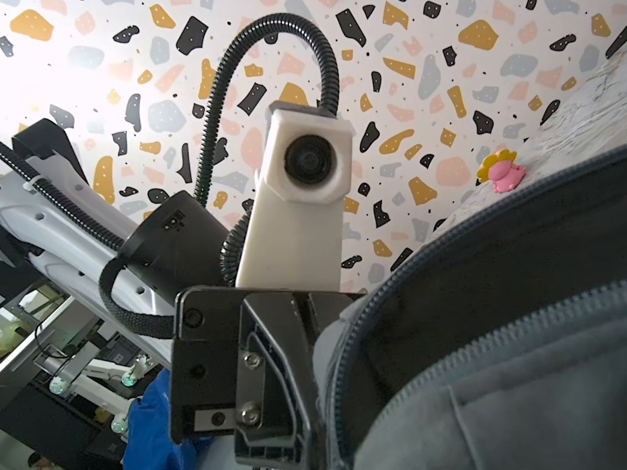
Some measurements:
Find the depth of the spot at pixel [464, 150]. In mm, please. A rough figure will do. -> roughly 692 millimetres
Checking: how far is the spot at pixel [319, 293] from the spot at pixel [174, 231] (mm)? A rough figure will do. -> roughly 117 millimetres
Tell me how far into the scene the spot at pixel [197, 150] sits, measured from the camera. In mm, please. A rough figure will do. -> roughly 747 millimetres
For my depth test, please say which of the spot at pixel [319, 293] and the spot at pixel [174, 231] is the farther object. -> the spot at pixel [174, 231]
